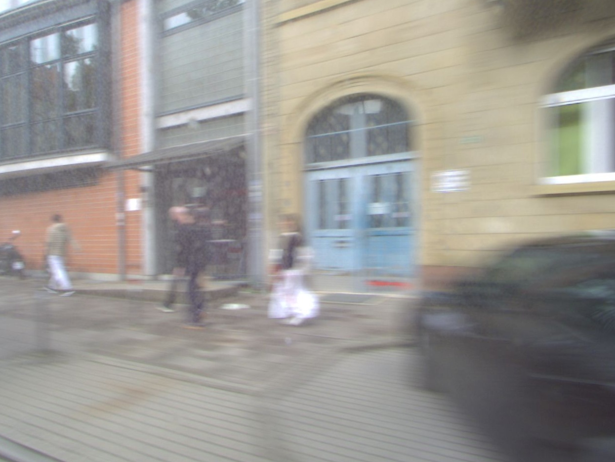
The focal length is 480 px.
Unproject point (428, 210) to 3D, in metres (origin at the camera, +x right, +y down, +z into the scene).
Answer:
(2.05, -0.33, 8.74)

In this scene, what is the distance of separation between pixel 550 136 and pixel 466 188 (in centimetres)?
134

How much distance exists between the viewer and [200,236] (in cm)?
664

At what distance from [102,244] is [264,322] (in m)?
7.65

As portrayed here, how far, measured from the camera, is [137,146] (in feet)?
40.0

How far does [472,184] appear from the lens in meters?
8.00

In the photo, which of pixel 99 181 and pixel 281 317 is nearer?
pixel 281 317

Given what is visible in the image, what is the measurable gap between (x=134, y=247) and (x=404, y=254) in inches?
276

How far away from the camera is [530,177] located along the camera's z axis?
300 inches

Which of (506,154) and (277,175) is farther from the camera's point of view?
(277,175)

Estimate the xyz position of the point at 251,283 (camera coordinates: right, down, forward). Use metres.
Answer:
(-1.23, 1.10, 10.42)

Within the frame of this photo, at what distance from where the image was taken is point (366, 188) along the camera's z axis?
9.55 metres

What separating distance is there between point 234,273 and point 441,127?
6497 mm

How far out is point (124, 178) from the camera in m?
12.4

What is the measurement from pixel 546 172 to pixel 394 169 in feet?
8.28

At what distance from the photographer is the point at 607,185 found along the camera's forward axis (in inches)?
282

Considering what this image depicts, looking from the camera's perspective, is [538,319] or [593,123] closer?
[538,319]

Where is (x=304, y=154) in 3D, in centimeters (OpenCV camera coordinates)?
(-8, -150, 1007)

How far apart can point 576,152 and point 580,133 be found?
0.29m

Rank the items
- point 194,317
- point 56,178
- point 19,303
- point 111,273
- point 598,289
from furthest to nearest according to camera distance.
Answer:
1. point 56,178
2. point 111,273
3. point 19,303
4. point 194,317
5. point 598,289

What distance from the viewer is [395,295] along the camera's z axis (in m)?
9.25

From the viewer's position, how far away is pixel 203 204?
1063 centimetres

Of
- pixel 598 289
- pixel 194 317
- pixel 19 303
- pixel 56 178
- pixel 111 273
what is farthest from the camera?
pixel 56 178
